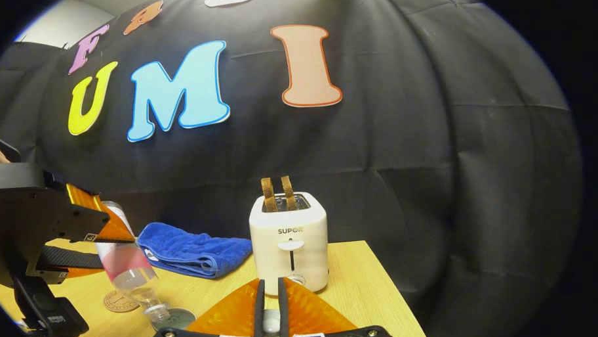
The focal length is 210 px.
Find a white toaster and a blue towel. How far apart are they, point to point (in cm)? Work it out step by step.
White toaster: at (289, 237), depth ≈ 29.2 cm
Blue towel: at (202, 255), depth ≈ 42.2 cm
Difference in the image plane ≈ 19.6 cm
Depth difference = 42.2 - 29.2 = 13.0 cm
Straight-line distance = sqrt(difference in the image plane^2 + depth difference^2) = sqrt(19.6^2 + 13.0^2) = 23.5 cm
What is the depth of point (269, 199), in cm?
37.4
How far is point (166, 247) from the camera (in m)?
0.503
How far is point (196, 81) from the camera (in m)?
0.478
